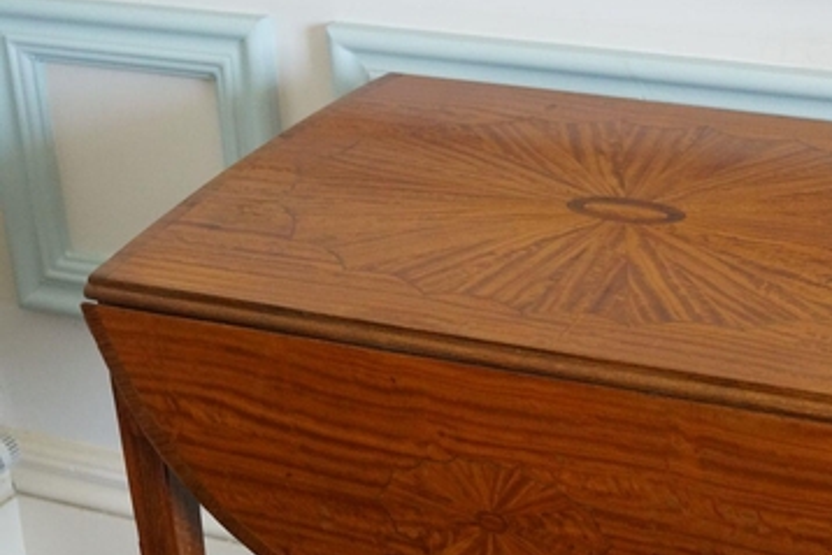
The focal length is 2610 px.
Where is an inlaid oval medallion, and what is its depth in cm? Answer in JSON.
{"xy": [626, 210], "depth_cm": 205.7}
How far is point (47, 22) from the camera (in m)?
2.628
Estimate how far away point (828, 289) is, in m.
1.924
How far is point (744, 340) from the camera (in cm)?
185.5
